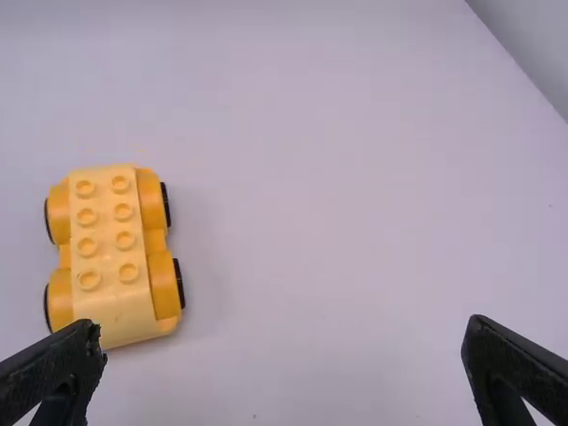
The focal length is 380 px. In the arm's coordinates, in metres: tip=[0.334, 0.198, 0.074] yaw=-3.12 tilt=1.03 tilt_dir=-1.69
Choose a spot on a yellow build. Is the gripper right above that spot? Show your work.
Yellow build: pixel (116, 278)
Going straight down, the gripper lands at: (235, 387)
Gap right in the image ≈ -0.058 m
Gap up in the image ≈ 0.037 m
Image right, in the arm's axes = (cos(yaw), sin(yaw)) = (cos(-3.12), sin(-3.12)) = (-1.000, -0.022)
Image up, in the arm's axes = (-sin(yaw), cos(yaw)) = (0.022, -1.000)
Move = gap right · image right + gap up · image up = -0.058 · (-1.000, -0.022) + 0.037 · (0.022, -1.000) = (0.059, -0.036) m
New position = tip + move = (0.334, 0.198) + (0.059, -0.036) = (0.393, 0.162) m
Length of the move = √(0.059² + (-0.036)²) = 0.069 m
Lined up (within 0.02 m)? 0.069 ≥ 0.02, so no
